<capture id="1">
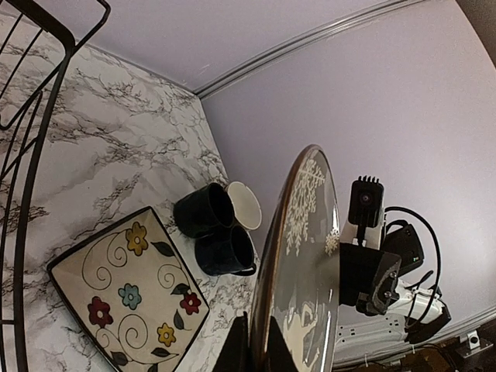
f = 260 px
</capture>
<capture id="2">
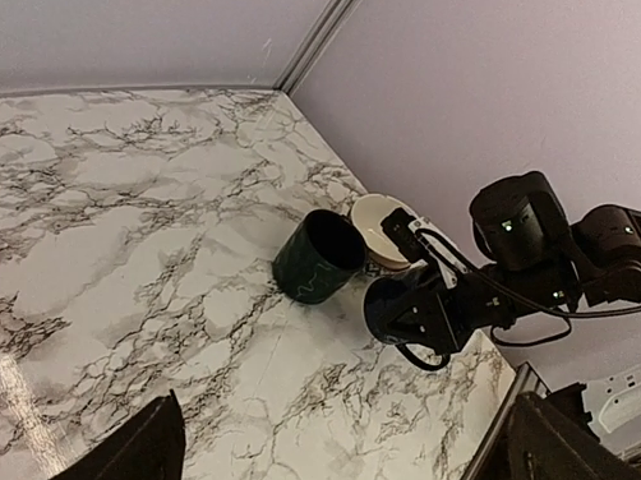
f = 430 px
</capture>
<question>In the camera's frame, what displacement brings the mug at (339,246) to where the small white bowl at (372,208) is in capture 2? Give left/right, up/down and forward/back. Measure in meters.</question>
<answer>0.046m right; 0.046m up; 0.079m forward</answer>
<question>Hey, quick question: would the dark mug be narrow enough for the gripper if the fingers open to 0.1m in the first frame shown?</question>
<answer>yes</answer>
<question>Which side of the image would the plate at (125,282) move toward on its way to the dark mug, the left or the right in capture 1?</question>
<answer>right</answer>
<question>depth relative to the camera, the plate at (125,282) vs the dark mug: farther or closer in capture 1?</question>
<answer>closer</answer>
